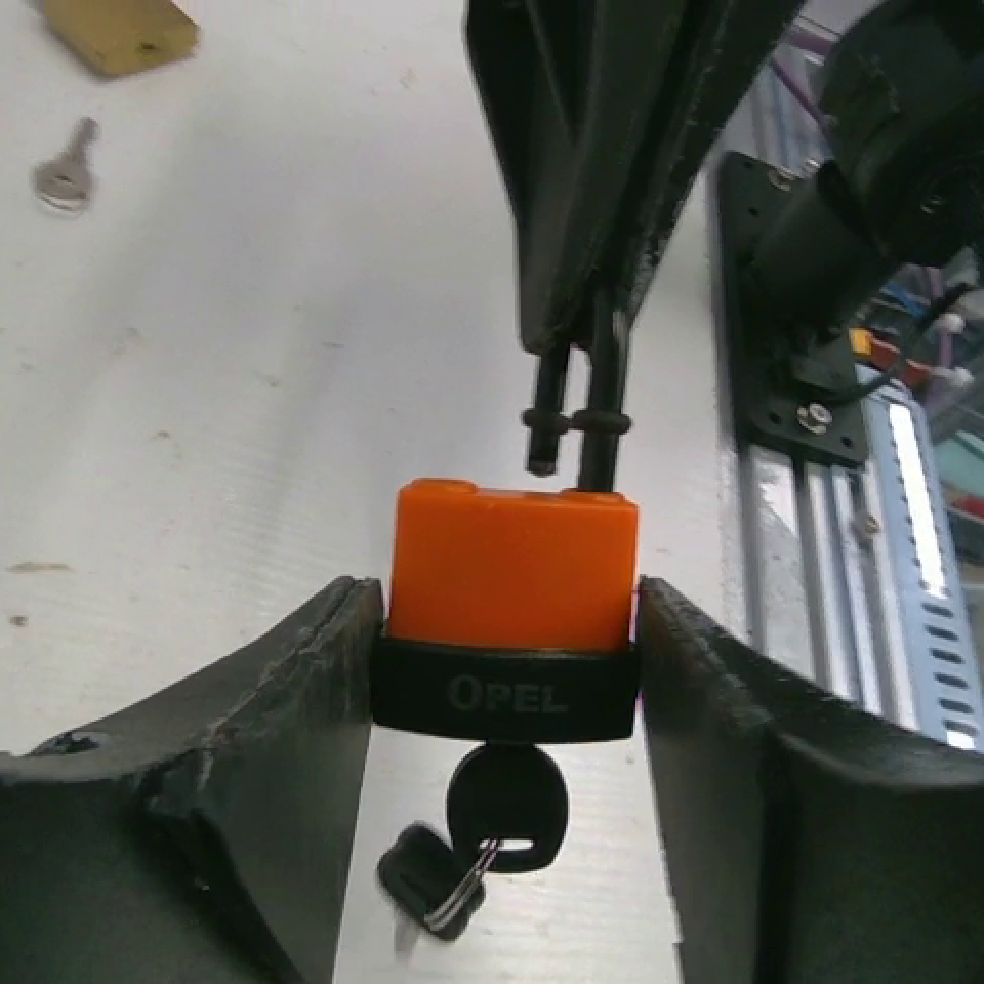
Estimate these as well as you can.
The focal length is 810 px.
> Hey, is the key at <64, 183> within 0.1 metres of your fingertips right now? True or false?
False.
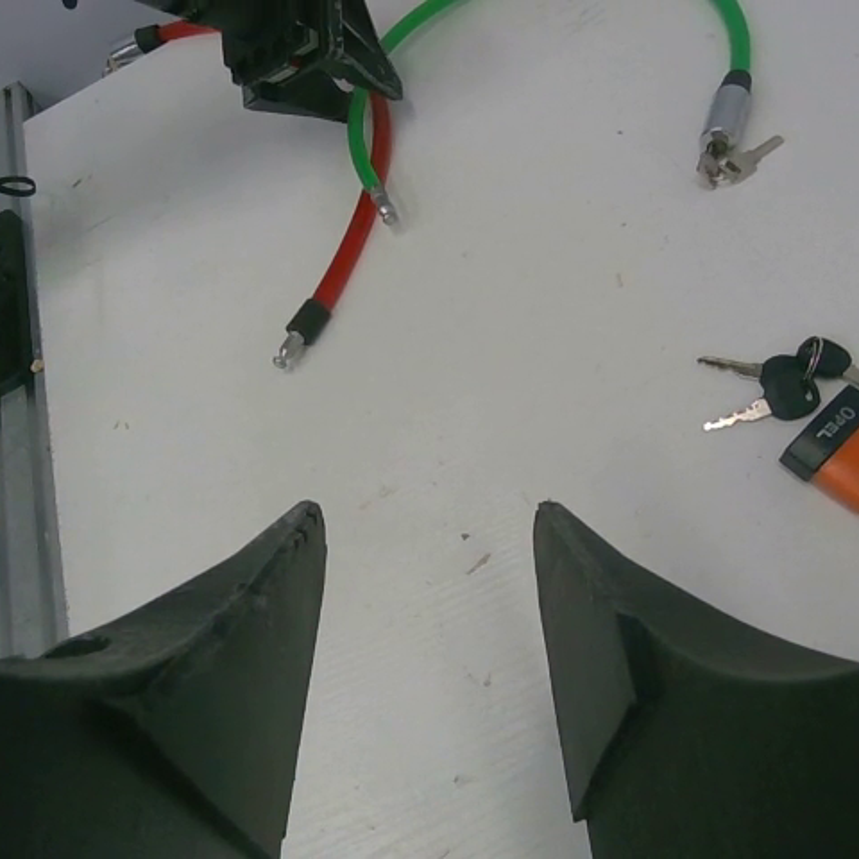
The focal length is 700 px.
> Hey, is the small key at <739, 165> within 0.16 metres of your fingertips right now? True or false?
False.
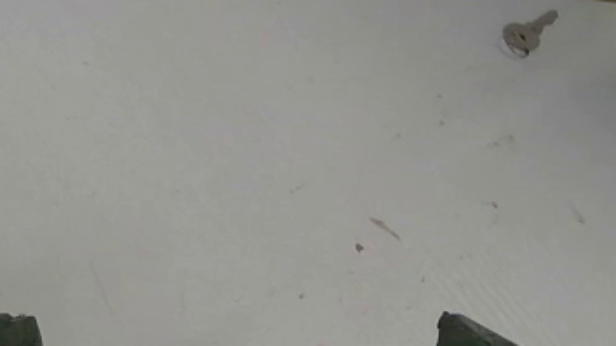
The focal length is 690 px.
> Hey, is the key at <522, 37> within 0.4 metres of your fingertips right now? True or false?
True.
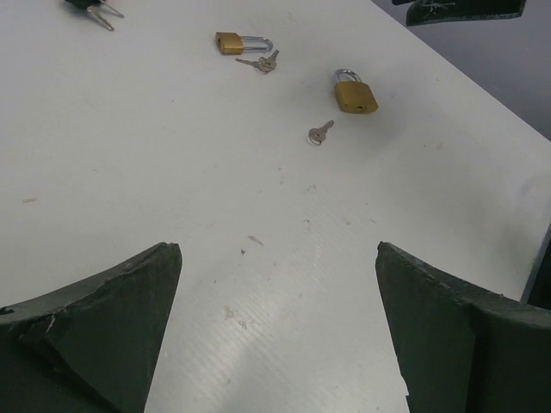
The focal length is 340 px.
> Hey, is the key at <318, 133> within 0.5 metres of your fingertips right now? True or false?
True.
